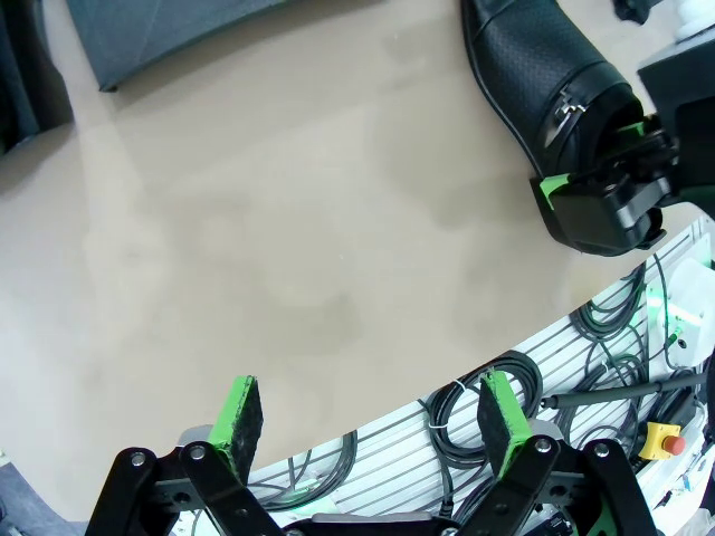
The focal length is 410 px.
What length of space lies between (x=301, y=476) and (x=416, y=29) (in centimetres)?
51.4

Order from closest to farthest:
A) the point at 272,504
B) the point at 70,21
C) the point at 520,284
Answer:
the point at 70,21 → the point at 520,284 → the point at 272,504

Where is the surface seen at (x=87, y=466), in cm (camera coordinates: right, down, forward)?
(-24.7, 17.8, 28.0)

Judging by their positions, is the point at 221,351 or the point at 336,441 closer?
the point at 221,351

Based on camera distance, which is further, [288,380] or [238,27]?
[288,380]

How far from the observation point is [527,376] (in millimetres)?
522

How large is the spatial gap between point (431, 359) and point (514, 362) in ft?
0.811

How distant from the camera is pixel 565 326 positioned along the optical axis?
531 millimetres

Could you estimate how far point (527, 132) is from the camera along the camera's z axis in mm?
267

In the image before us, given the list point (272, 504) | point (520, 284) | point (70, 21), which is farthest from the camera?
point (272, 504)

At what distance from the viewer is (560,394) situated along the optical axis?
53.1cm

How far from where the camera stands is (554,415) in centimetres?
56.0

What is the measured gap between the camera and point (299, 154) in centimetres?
27.0

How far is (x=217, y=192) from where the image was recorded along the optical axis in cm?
26.3

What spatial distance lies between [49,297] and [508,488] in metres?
0.323

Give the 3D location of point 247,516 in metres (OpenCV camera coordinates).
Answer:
(-0.023, 0.051, 0.072)

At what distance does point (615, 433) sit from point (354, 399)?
0.609 metres

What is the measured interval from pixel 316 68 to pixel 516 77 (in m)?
0.145

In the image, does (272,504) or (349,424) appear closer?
(349,424)

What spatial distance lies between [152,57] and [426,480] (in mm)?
587

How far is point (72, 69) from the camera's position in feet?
0.709

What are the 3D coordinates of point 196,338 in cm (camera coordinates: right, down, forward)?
(-12.0, 4.9, 28.1)

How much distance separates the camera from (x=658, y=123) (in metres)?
0.189
